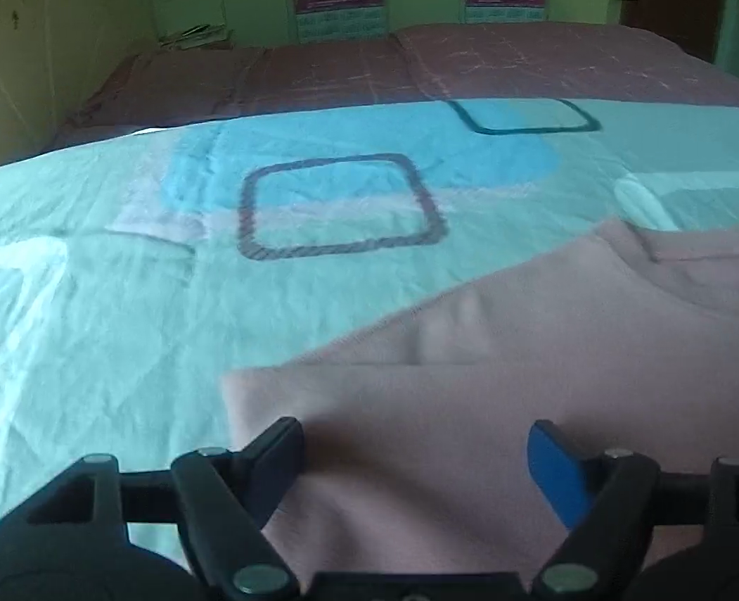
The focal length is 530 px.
Would the light blue patterned bedsheet at (79,320) be farther from the viewpoint than the point at (49,59)? Yes or no?
no
What's the z-distance of the point at (635,352) from the camera?
Somewhere near 18.5 centimetres.
From where this photo was taken, how far away is the small pink sweatshirt at (606,348)?
Close to 18.8 centimetres.
If you measured from the camera, would the point at (381,361) or the point at (116,494) be closer?
The point at (116,494) sits closer.
Seen from the camera, which is farther off, the pink bedspread at (465,60) or the point at (595,88)?
The pink bedspread at (465,60) is further.
distance from camera to the point at (644,88)?
It's 105.9 centimetres away.
Give the depth of the point at (646,287) relative to the camera.
About 21.2 centimetres.
What is the Euclidean distance between the small pink sweatshirt at (606,348) and the light blue patterned bedsheet at (79,320)?
Close to 22.9 centimetres.
